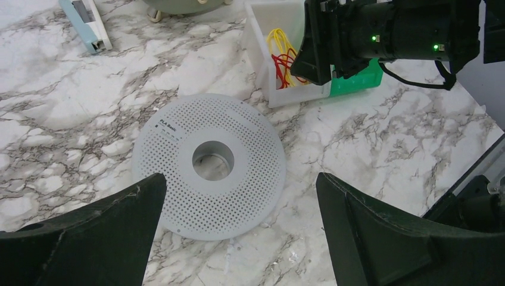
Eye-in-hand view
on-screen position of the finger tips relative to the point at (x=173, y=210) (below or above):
Above.
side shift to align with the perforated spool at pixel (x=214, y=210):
Left 41 millimetres.
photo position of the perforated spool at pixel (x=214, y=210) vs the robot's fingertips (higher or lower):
Lower.
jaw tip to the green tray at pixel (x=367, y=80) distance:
432 millimetres.
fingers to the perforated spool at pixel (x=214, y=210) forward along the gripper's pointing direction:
62 millimetres.
